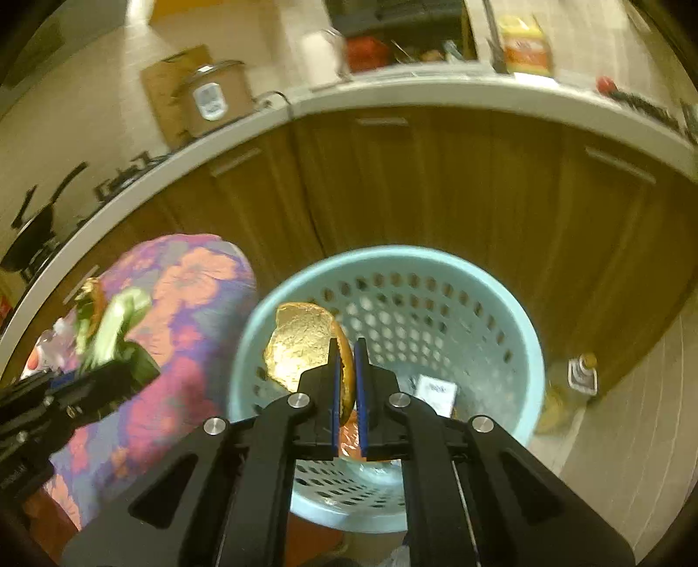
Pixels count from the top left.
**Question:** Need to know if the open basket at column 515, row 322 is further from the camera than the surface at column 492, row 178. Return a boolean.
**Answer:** False

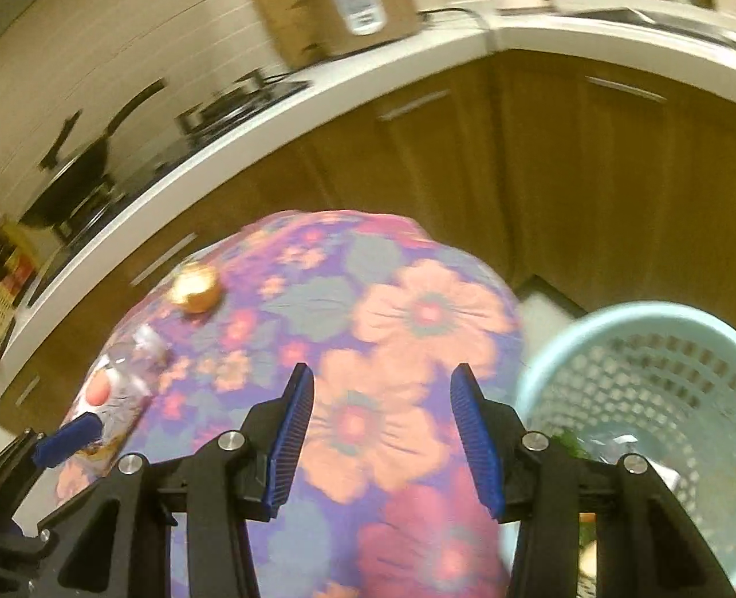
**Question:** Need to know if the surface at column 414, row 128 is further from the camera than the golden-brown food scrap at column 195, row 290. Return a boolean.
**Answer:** True

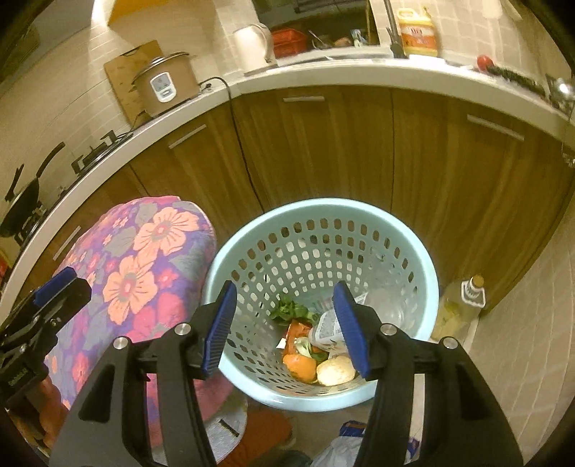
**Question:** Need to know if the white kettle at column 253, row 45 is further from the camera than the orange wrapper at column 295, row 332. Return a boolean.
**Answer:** True

